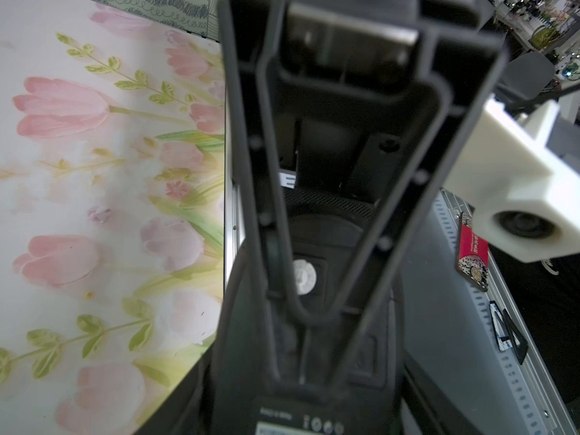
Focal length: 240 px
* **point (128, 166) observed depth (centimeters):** 34.4
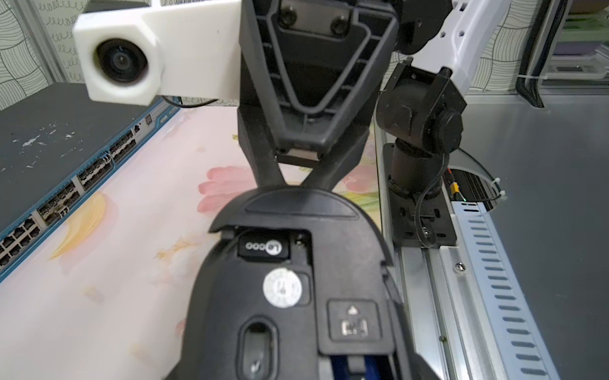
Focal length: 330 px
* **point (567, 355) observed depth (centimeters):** 27.7
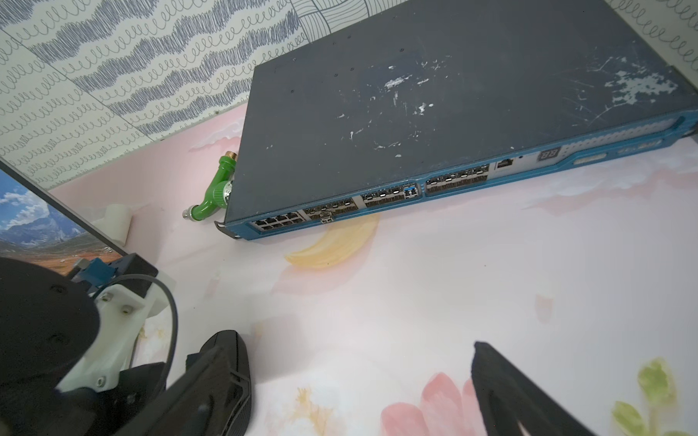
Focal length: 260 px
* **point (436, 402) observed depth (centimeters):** 21.1
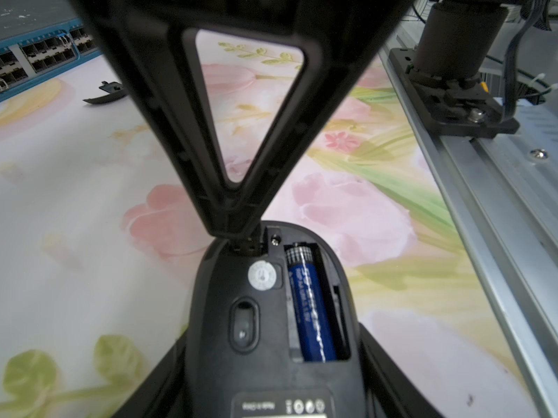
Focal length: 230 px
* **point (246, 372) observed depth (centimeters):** 6.4
